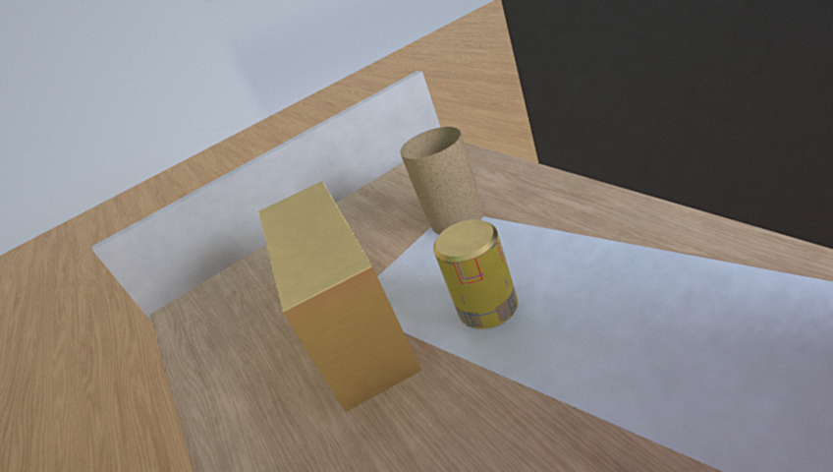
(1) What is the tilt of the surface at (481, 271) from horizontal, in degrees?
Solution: 90°
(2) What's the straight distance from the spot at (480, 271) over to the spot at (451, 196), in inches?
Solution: 8 inches
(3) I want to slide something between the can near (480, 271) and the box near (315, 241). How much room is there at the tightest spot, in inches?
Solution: 3 inches
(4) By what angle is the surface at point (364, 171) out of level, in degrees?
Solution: 90°
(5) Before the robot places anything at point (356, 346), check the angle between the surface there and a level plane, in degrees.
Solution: 90°
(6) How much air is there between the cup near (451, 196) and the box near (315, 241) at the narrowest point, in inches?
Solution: 5 inches
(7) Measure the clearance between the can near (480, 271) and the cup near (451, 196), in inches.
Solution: 5 inches
